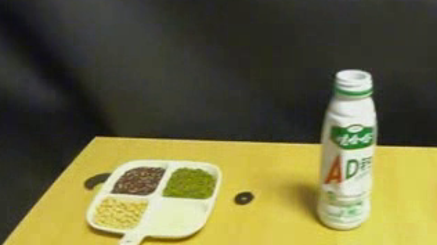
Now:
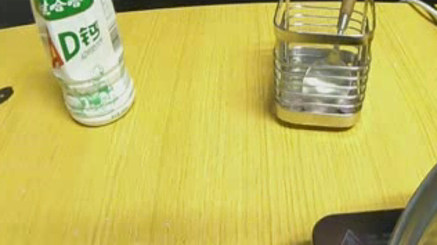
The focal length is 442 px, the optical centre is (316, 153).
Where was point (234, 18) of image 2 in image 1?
[428, 158]
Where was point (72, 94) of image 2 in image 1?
[335, 205]
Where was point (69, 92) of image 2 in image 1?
[333, 202]
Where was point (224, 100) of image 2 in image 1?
[432, 216]
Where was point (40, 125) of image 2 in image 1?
[290, 224]
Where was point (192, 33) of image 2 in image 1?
[390, 165]
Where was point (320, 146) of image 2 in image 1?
out of view
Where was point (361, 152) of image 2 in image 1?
out of view
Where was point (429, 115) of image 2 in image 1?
out of view
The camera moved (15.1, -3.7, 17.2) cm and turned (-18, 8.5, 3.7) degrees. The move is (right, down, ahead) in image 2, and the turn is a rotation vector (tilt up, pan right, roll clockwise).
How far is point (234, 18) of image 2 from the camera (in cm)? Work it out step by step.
Match in image 1: (428, 158)
Lens distortion: too large to triangulate
Estimated depth ≈ 50.8 cm
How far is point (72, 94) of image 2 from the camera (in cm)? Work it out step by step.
Match in image 1: (335, 205)
Lens distortion: too large to triangulate
Estimated depth ≈ 33.5 cm
